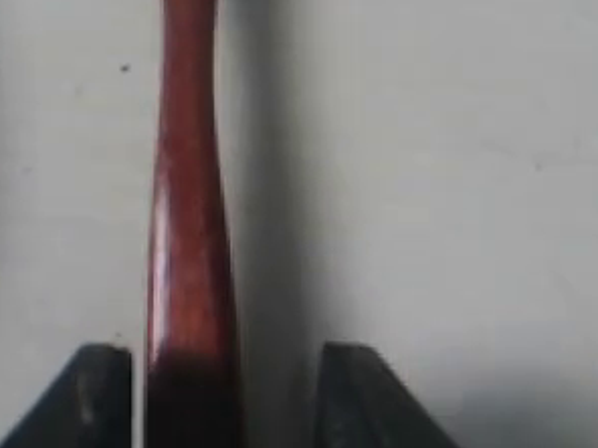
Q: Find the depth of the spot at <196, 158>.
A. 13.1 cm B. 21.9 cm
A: A
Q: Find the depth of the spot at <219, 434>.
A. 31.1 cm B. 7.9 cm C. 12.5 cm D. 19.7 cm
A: C
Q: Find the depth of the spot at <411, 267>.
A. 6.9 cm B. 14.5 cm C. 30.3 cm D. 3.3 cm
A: B
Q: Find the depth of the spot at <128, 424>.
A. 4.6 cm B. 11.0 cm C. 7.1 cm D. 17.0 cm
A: B
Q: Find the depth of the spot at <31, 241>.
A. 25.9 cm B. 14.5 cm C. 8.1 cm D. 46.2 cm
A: B
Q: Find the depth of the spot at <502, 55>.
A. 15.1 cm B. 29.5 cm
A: A
